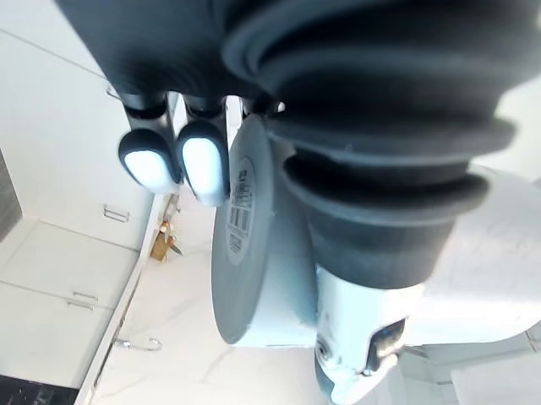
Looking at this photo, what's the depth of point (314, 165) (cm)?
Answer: Roughly 6.4 centimeters.
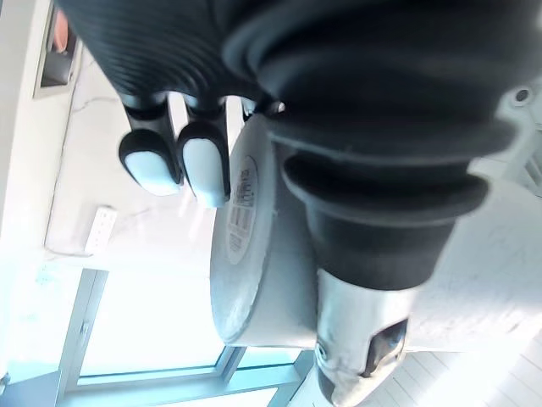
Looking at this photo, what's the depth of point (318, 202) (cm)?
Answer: Roughly 6.3 centimeters.
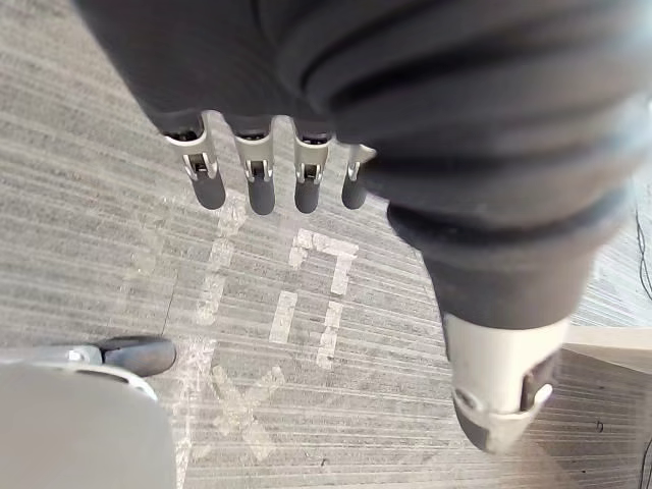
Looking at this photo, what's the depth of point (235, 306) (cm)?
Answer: Roughly 59.5 centimeters.
